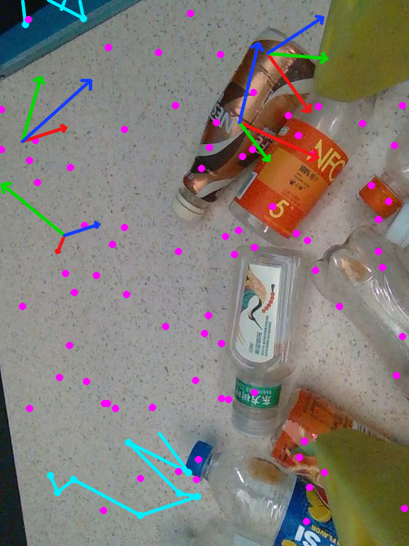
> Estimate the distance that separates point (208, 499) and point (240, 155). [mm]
351 mm
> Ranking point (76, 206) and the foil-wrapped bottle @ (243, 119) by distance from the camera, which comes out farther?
point (76, 206)
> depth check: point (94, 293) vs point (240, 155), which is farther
point (94, 293)
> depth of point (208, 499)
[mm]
356 mm
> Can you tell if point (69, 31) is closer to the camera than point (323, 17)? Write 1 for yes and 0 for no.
0
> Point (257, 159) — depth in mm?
288 mm
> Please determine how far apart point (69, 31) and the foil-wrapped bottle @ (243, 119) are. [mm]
297 mm
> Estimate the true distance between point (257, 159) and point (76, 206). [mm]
234 mm
